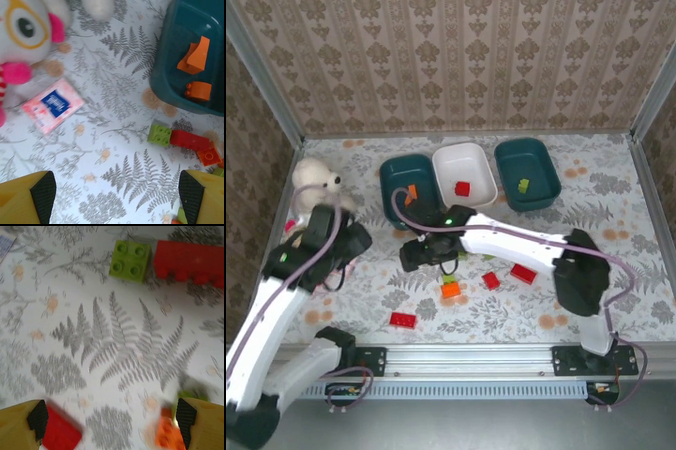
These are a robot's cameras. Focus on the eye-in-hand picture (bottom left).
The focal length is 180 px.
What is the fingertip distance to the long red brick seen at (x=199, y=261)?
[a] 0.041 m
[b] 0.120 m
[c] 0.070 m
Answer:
b
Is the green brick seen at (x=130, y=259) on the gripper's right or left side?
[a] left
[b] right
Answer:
b
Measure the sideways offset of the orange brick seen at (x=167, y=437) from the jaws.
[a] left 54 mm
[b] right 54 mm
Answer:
b
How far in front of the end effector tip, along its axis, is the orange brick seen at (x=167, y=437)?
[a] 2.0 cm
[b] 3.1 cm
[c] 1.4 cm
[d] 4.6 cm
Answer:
d
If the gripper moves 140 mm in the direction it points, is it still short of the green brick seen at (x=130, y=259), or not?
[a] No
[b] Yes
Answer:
a
